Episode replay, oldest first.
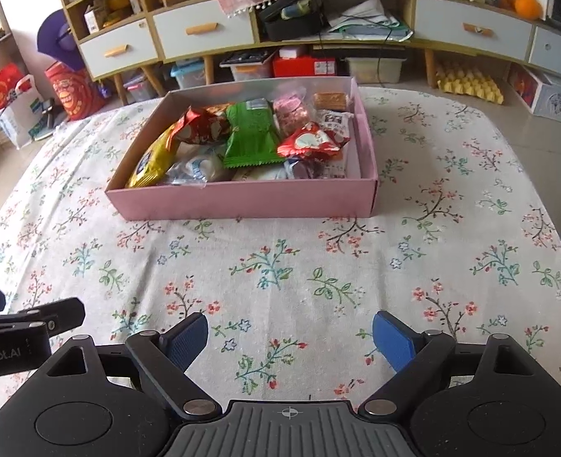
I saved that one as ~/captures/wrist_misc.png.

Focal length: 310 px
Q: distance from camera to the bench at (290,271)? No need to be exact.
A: Close to 24 cm.
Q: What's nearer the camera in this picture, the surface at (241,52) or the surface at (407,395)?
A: The surface at (407,395) is nearer the lens.
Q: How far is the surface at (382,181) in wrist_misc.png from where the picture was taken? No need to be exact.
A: 29 cm, roughly.
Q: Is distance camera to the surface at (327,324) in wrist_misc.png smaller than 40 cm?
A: Yep
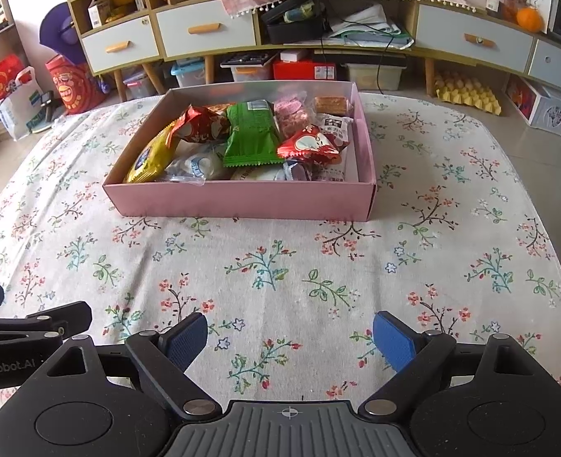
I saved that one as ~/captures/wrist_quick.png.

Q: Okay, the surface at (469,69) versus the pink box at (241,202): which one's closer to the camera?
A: I'd say the pink box at (241,202).
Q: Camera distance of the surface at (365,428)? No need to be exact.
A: Somewhere near 5 cm.
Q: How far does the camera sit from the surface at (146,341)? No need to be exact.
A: Roughly 8 cm from the viewpoint.
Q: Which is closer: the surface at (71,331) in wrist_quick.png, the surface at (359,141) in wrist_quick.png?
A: That's the surface at (71,331) in wrist_quick.png.
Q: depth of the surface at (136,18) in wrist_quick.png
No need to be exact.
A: Somewhere near 88 cm.
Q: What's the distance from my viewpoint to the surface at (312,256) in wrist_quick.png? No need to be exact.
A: Roughly 25 cm from the viewpoint.
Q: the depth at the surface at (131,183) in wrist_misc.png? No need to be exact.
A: 27 cm, roughly.
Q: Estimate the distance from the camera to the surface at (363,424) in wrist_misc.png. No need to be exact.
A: It's 5 cm away.
